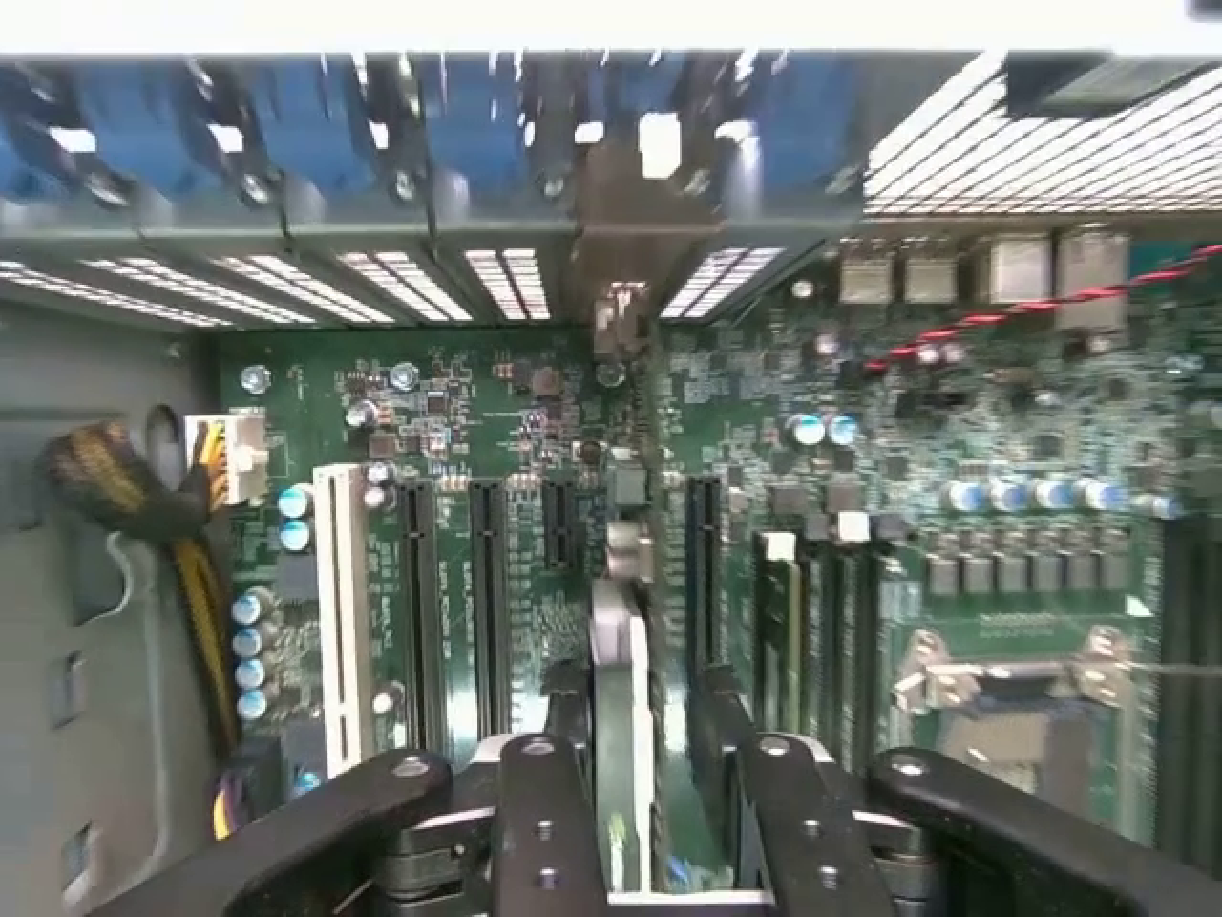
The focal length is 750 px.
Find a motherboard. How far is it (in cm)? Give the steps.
Pixel: (892, 507)
Opposite edges: (236, 625), (1164, 528)
Size in the image = sqrt((1164 - 236)^2 + (625 - 528)^2) = 933 px
True size ≈ 27.3 cm
Distance = focal length * true size / size in the image = 750 * 27.3 / 933 = 21.9 cm
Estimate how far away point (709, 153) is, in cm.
10.5
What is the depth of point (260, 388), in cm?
21.0
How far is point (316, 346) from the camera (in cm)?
21.1
